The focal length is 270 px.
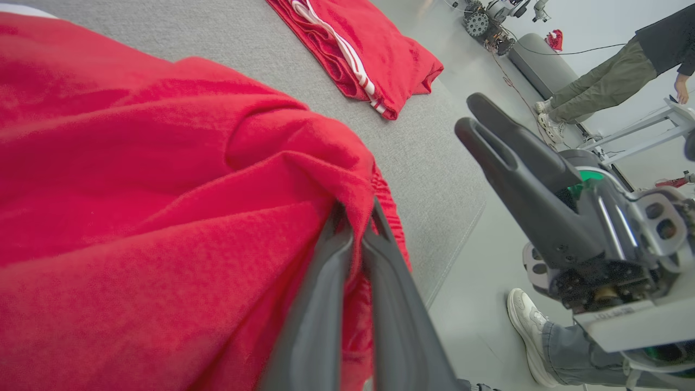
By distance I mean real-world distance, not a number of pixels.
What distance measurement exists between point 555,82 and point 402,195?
8.115 feet

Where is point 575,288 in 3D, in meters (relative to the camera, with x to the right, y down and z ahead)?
(0.103, 0.046, 0.114)

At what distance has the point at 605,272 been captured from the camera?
10.6 cm

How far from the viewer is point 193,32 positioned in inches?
8.43

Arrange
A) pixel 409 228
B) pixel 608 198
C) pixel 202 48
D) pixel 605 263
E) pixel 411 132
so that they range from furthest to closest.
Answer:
pixel 411 132, pixel 409 228, pixel 202 48, pixel 608 198, pixel 605 263

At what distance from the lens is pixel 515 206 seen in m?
0.113

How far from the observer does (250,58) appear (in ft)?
0.780

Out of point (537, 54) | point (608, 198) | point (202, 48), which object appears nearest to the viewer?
point (608, 198)

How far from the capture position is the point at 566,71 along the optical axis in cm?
199.5

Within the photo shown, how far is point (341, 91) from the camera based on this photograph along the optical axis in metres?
0.297

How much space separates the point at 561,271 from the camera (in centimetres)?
11.6

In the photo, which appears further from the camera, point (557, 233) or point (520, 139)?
point (520, 139)

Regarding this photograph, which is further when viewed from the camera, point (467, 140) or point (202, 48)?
point (202, 48)

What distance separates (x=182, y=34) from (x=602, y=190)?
0.972ft

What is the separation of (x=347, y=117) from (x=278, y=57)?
0.091m

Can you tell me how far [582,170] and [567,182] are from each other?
0.020m

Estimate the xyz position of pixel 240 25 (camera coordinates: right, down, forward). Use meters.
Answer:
(-0.103, -0.158, 0.258)

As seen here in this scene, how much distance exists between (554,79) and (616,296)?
2.594m

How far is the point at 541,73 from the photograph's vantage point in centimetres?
204.7

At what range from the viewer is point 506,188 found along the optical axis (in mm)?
112

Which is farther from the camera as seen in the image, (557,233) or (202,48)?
(202,48)

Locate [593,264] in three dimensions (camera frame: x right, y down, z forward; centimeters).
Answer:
(10.4, 3.3, 10.7)

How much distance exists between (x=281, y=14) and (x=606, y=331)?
0.383 m
